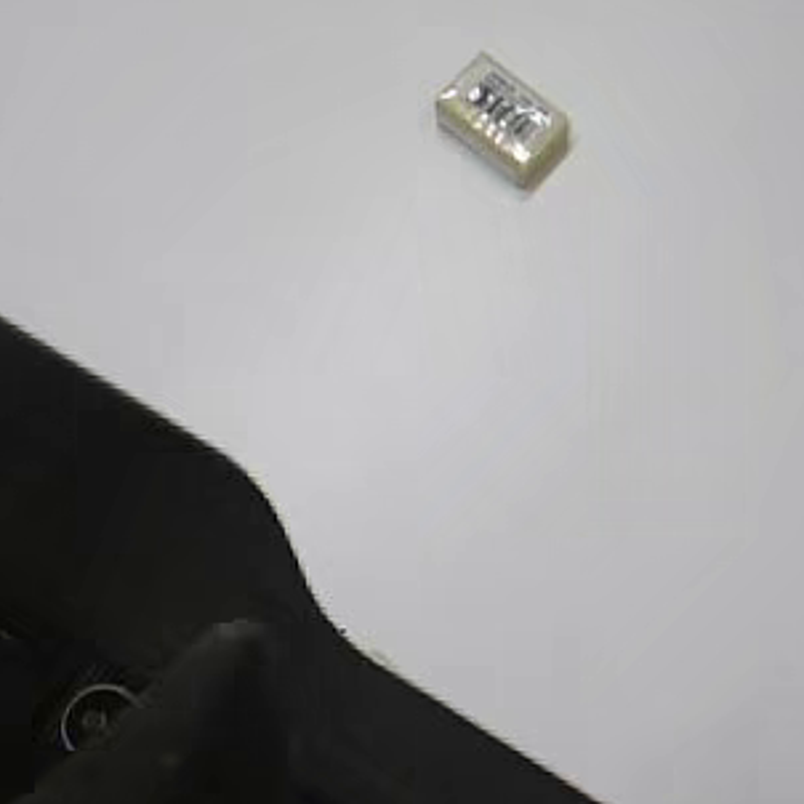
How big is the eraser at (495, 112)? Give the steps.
Physical size ≈ 3.5 cm
Edges: (454, 80), (556, 161)
Apparent size = √((556 - 454)² + (161 - 80)²) = 130 px
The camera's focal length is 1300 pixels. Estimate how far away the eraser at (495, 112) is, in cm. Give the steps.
Depth = focal length · physical size / apparent size = 1300 · 3.5 / 130 = 35.0 cm
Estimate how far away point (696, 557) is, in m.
0.334
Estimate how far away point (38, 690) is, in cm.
81.4
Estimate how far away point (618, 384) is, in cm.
34.5
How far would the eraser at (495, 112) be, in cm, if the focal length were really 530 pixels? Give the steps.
Depth = focal length · physical size / apparent size = 530 · 3.5 / 130 = 14.3 cm
